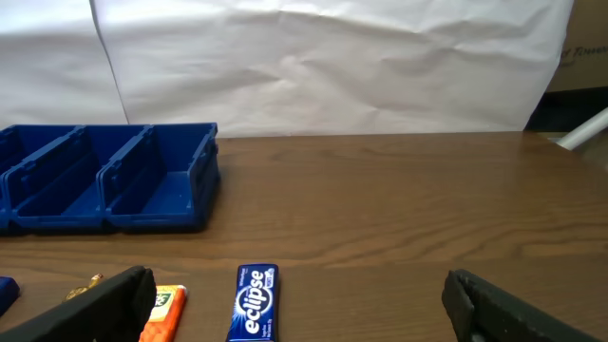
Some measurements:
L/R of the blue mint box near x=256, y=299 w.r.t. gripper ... Left
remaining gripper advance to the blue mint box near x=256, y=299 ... 10.8 cm
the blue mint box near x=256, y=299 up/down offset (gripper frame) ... 14.5 cm down
